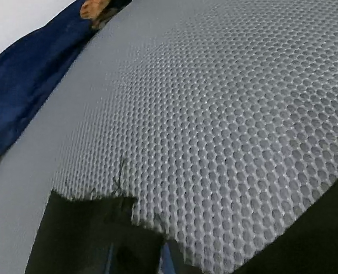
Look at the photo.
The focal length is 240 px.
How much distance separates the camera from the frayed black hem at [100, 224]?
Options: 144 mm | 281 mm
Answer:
144 mm
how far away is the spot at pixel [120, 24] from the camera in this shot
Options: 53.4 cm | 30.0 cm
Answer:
30.0 cm
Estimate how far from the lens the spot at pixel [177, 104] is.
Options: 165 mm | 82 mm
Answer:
165 mm
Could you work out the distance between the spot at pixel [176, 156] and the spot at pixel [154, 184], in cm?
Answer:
2.1 cm
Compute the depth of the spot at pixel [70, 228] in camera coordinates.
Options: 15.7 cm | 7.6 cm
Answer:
15.7 cm
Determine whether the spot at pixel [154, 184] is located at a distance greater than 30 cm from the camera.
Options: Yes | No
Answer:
No
